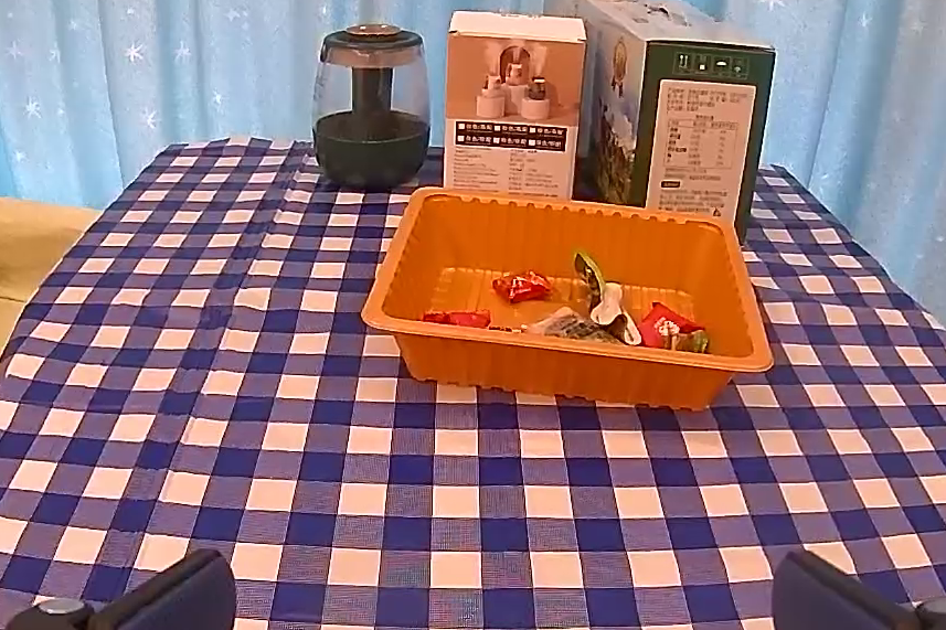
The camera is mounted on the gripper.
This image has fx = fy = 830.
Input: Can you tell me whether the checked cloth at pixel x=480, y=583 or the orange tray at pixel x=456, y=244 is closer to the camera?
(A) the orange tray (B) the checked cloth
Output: B
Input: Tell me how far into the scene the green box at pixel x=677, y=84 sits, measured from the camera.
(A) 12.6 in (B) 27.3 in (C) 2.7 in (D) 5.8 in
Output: B
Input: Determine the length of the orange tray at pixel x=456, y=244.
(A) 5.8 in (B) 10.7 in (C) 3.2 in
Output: B
